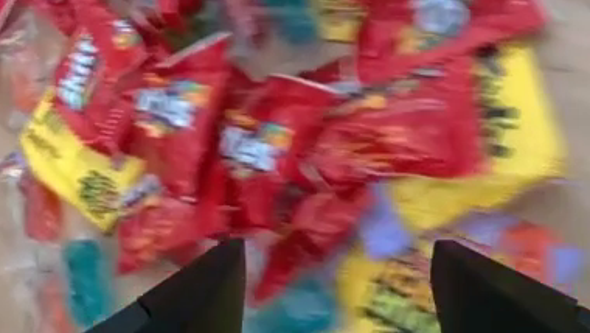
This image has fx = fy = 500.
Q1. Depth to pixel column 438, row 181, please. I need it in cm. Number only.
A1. 17.4

